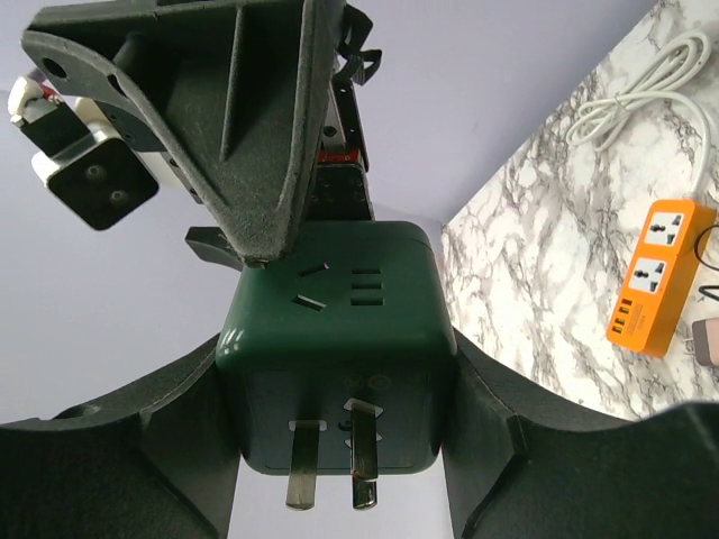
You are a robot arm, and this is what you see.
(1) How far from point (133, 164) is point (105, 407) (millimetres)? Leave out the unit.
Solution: 178
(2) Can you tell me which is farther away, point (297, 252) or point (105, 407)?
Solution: point (297, 252)
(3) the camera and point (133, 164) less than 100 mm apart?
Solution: no
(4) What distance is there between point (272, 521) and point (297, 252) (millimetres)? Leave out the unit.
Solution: 606
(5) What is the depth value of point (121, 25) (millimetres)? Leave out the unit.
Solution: 139
